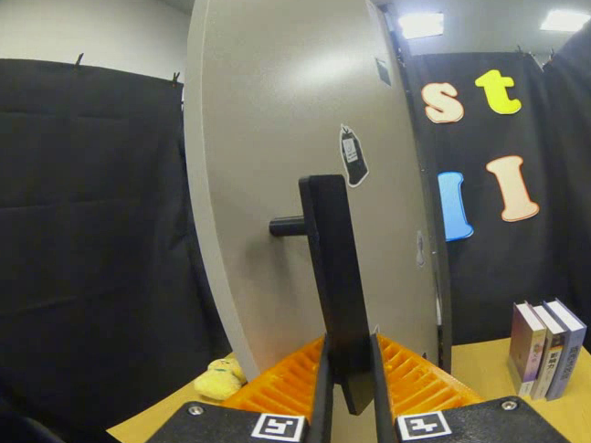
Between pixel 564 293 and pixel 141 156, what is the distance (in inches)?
73.01

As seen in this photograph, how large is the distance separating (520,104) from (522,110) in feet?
0.125

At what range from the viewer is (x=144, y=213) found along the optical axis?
1.149 m

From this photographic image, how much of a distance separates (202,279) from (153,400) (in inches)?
26.57

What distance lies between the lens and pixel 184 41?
1.919 m

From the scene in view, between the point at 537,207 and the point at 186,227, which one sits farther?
the point at 186,227

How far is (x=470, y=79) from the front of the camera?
0.997 m

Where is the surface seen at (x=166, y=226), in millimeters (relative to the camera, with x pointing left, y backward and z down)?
(560, -1210, 31)

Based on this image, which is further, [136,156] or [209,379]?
[136,156]

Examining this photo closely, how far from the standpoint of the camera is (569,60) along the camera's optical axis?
600mm

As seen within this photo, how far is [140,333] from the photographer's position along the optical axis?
984 mm

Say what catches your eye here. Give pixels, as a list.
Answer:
- cabinet door (293, 144)
- small dark sticker (353, 155)

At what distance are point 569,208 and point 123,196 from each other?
1721 millimetres

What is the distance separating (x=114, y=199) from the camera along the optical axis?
1.048 meters

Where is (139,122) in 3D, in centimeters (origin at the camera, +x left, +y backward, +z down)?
(76.1, -120.2, -50.6)

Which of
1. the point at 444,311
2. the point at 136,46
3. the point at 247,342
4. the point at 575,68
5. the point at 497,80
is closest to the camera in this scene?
the point at 247,342

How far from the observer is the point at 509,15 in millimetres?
1706

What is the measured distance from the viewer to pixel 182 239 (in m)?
1.238
